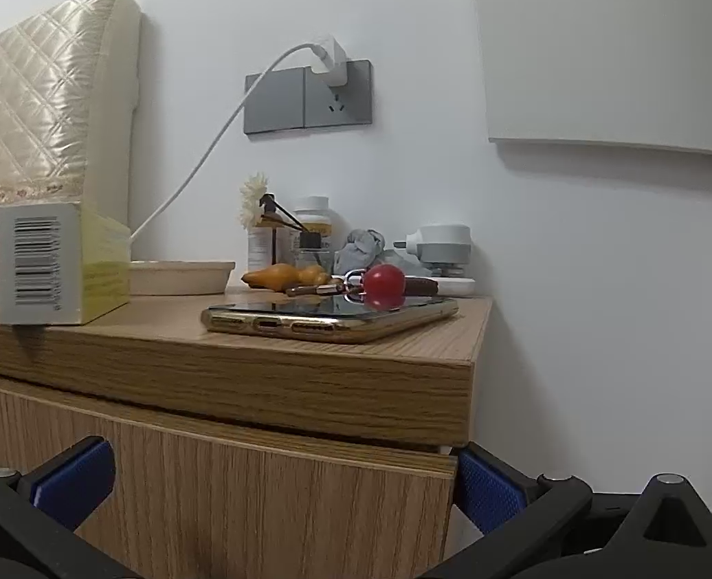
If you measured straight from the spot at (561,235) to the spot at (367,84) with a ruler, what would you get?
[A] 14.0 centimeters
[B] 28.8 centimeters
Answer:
B
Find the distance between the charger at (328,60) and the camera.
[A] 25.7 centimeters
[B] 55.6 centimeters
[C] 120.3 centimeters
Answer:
B
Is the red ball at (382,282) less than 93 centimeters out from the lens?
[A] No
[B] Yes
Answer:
B
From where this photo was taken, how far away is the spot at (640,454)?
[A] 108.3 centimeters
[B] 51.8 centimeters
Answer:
B
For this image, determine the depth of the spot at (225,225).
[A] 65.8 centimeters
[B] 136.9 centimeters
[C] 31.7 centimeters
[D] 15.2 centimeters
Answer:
A
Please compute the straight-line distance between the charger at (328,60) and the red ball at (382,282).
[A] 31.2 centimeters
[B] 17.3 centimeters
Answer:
A
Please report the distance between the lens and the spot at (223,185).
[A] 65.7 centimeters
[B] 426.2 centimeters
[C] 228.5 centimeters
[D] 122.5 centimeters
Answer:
A
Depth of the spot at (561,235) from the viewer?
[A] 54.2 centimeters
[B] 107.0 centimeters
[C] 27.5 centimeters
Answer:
A
